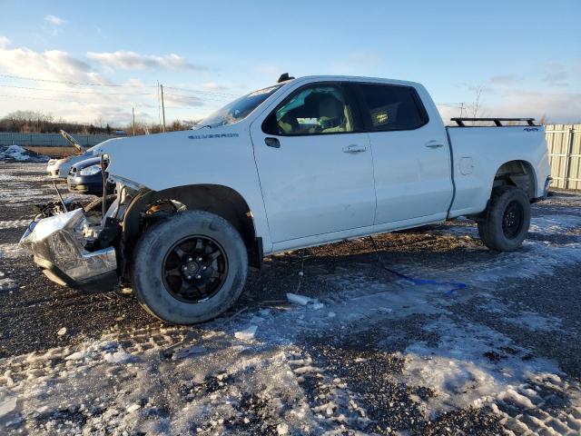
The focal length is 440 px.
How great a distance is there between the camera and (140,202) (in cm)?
340

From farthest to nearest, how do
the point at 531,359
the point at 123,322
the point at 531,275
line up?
the point at 531,275 → the point at 123,322 → the point at 531,359

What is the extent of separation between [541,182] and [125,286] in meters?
5.38

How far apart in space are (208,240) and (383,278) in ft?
6.87

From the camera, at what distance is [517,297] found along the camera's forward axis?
4.16 metres

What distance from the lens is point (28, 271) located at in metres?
4.98

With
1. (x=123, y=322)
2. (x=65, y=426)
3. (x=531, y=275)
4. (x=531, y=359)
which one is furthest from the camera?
(x=531, y=275)

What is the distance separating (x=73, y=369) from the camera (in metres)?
2.86

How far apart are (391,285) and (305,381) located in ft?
6.74

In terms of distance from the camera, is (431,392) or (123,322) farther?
(123,322)

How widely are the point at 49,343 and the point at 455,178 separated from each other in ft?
14.0

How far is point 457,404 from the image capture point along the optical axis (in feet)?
8.11

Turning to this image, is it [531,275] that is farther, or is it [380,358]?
[531,275]

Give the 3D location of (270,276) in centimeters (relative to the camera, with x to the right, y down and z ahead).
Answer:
(-22, 64, 482)

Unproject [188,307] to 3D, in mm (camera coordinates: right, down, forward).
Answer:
(-796, 697, 3439)

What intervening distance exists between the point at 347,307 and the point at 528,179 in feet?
12.0

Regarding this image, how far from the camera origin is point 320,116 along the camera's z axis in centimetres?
419

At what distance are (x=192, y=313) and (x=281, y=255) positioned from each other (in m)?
2.30

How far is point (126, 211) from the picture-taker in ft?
11.2

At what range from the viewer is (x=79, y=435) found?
2.20 m

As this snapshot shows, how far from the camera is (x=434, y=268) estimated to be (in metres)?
5.15

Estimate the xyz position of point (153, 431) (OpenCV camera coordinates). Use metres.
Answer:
(-0.69, 1.08, 2.24)

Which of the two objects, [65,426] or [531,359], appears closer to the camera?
[65,426]
